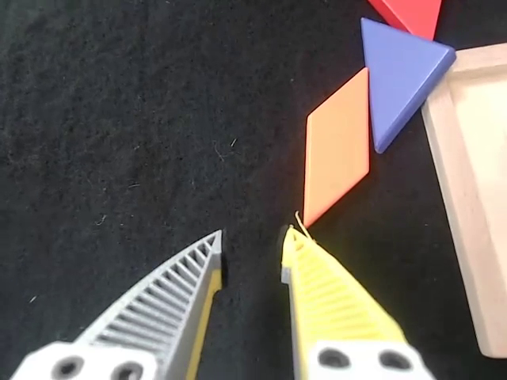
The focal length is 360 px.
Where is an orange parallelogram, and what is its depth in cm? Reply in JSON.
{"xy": [337, 127], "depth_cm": 14.9}
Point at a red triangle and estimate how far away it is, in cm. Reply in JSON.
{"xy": [414, 16], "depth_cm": 15.6}
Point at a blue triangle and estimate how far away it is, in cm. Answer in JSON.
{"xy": [407, 65], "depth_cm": 13.9}
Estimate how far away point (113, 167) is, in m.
0.165
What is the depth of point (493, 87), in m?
0.151
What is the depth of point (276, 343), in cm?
13.6
